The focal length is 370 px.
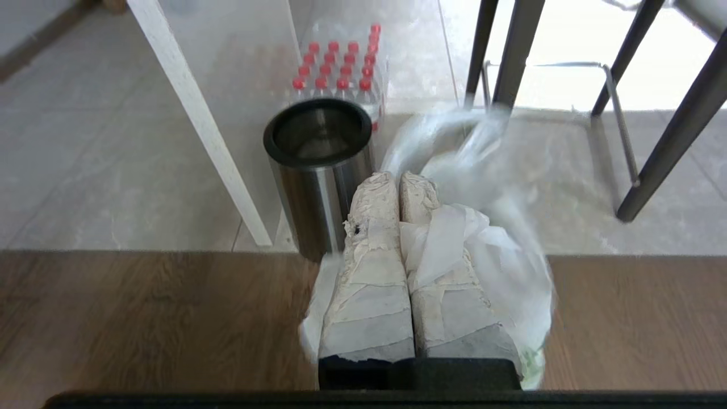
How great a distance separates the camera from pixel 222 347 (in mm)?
756

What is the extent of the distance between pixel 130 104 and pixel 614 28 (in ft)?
6.497

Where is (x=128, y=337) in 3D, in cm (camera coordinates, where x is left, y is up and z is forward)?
(51.1, -28.4, 78.2)

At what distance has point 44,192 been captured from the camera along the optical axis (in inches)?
42.32

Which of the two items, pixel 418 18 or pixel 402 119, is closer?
pixel 402 119

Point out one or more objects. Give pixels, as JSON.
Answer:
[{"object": "trash bag", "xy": [500, 227]}]

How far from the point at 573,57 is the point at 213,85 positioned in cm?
138.5

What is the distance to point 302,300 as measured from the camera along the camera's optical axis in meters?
0.813

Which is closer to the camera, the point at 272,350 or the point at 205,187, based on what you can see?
the point at 272,350

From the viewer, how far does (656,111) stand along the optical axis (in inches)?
46.17

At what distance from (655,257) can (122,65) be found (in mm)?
1981

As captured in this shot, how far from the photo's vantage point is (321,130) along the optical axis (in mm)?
774

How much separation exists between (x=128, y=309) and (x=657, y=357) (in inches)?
43.72

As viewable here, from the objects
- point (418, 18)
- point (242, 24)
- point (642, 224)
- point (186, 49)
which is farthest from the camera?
point (418, 18)

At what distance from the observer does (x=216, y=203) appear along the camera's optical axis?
3.321 feet

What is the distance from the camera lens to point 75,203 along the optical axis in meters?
1.041

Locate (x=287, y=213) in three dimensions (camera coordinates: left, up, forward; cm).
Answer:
(16.3, -1.6, 76.8)

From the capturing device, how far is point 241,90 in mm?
723
